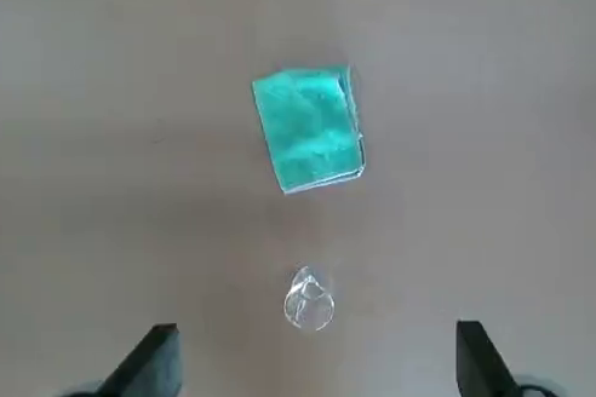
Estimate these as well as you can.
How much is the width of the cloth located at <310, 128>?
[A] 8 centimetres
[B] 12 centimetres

B

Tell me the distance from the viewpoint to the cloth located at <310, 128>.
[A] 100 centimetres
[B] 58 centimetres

B

